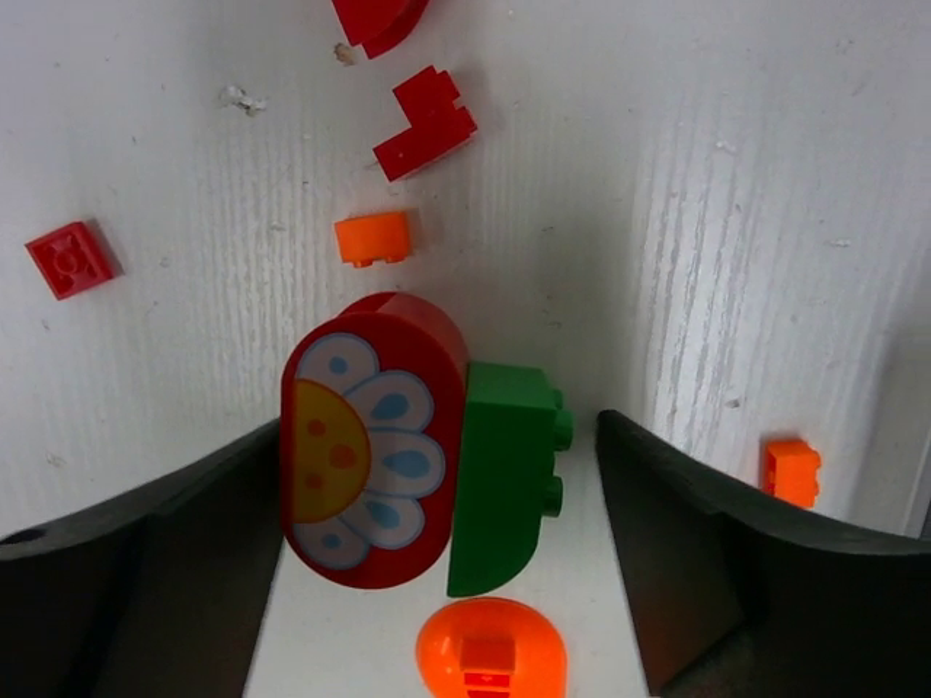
Query: In the image, is the red square plate located at (70, 259) up or down from the green brick located at (502, 480)?
Result: up
Query: On screen, must the red flower-printed brick located at (371, 451) move down or up to reach the red square plate located at (70, 259)?
Result: up
Query: To drag the red flower-printed brick located at (371, 451) across to the small orange brick located at (373, 239), does it go up or down in the image?
Result: up
Query: Which way, left or right, should the red square plate located at (70, 259) be dragged across the image to reach the green brick located at (502, 480)?
Result: right
Query: If the robot picked up the small orange brick located at (373, 239), which horizontal direction would it need to carry it to reach the red square plate located at (70, 259)?
Result: left
